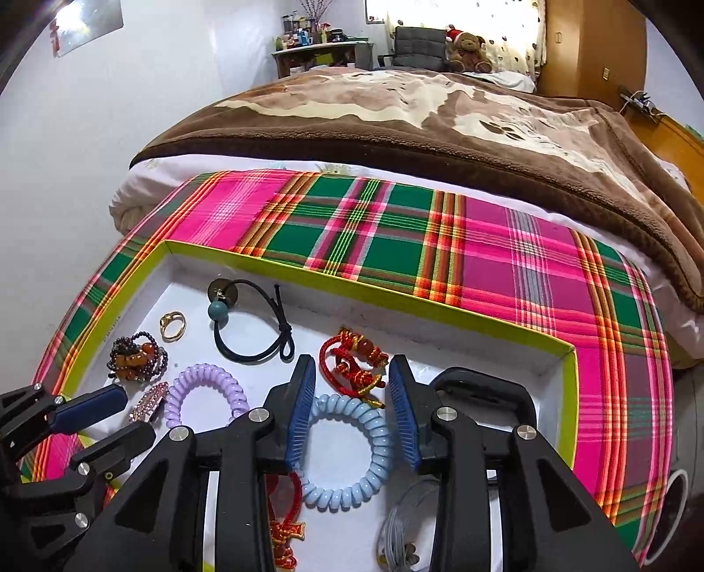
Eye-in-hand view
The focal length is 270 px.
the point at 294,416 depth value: 8 cm.
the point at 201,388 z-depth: 13 cm.
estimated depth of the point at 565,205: 26 cm.
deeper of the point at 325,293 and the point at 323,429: The point at 325,293.
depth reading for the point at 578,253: 17 cm.
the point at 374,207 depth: 22 cm.
